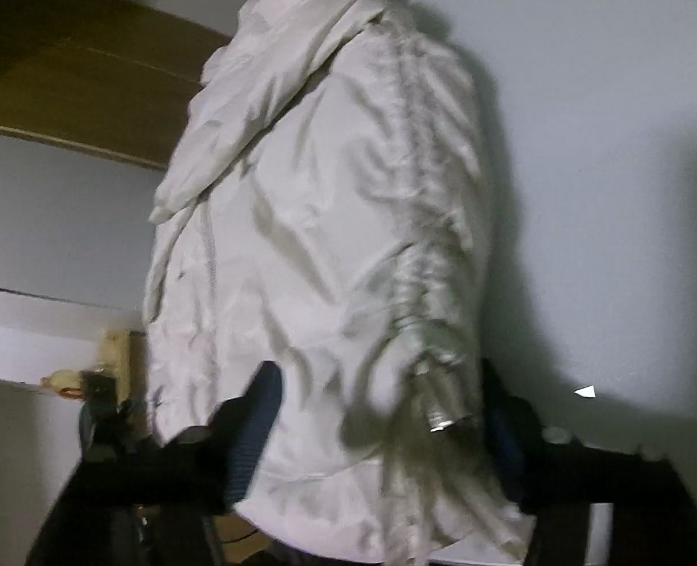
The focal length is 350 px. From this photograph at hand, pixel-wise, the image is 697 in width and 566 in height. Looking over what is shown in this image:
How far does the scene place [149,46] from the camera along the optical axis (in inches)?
48.06

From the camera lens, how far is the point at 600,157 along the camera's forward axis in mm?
107

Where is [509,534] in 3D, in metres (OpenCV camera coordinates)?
(0.057, 0.093, 0.094)

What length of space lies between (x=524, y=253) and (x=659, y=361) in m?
0.070

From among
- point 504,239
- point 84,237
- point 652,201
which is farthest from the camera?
point 84,237

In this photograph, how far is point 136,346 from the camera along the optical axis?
3.083ft

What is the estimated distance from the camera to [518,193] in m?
0.136

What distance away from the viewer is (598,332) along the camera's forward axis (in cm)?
10.3

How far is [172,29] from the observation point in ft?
4.453

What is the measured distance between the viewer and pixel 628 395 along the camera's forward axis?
0.294 feet

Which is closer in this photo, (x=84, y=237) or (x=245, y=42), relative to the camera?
(x=245, y=42)

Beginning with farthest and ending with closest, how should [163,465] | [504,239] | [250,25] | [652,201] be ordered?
[250,25]
[504,239]
[652,201]
[163,465]

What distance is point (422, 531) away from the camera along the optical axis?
0.094m

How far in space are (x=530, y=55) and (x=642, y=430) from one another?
0.178m

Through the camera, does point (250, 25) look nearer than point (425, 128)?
No

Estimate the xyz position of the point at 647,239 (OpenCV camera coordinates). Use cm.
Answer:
(10.6, -1.6, 9.1)

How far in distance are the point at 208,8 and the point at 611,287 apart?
2196 millimetres

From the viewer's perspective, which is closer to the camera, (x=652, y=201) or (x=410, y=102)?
(x=652, y=201)

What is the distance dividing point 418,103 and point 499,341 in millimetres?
113

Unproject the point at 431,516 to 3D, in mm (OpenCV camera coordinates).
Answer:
(26, 78, 96)

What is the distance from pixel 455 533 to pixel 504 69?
212mm

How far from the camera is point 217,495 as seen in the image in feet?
0.224

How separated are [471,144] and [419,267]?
0.060 metres
